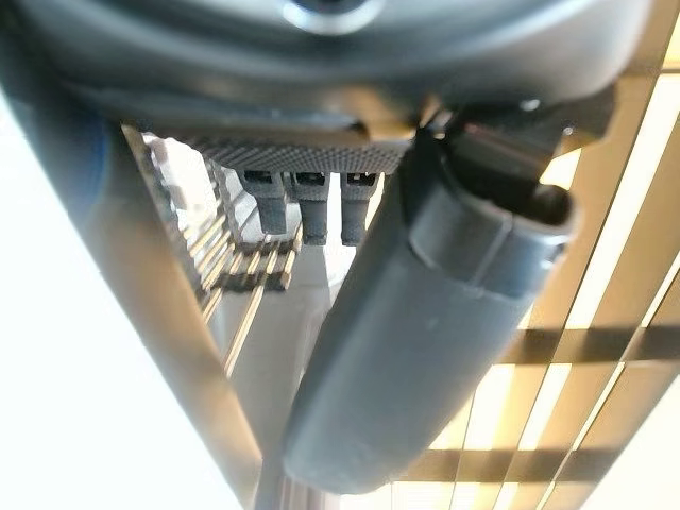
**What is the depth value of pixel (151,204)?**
9.3 cm.

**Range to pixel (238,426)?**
14.6 cm.

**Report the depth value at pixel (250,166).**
8.8 cm.

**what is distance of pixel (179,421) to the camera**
10.9 cm.

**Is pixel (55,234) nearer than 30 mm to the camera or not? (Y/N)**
N.

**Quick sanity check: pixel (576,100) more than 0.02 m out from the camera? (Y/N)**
Y.

